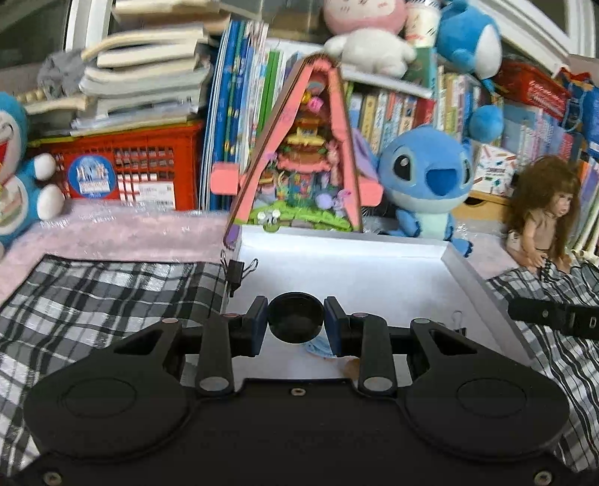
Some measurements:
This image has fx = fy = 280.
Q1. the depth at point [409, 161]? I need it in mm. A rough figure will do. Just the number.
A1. 332

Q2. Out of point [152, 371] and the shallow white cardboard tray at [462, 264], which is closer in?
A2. point [152, 371]

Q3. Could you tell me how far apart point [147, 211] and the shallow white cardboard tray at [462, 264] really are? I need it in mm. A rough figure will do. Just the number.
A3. 460

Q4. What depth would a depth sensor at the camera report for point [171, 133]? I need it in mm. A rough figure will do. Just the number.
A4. 339

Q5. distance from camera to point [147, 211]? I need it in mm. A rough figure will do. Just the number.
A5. 376

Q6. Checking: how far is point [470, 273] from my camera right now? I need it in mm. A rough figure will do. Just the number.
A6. 316

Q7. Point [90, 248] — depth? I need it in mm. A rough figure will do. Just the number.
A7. 287

